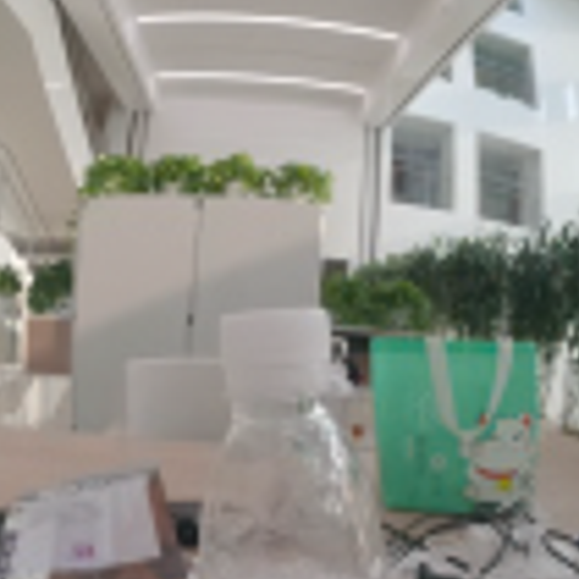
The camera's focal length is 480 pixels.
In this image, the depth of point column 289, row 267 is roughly 2.90 m.
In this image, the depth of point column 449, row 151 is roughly 6.15 m.
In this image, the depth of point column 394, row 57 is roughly 5.17 m.
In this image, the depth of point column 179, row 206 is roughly 2.86 m.
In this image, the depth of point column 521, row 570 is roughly 0.43 m.
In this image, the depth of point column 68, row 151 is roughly 5.31 m.
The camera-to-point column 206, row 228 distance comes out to 2.88 m.
